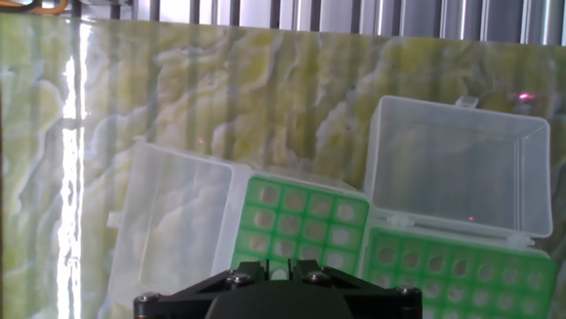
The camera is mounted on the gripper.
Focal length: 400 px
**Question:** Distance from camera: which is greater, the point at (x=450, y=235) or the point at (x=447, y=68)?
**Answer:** point at (x=447, y=68)

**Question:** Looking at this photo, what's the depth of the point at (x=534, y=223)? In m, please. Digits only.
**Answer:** 0.292

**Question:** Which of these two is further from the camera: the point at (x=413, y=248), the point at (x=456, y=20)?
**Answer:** point at (x=456, y=20)

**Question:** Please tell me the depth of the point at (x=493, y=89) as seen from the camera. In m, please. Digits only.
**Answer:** 0.388

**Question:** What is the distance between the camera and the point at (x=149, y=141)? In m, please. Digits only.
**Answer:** 0.400

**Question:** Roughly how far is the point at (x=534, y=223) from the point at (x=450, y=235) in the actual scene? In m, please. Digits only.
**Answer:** 0.073

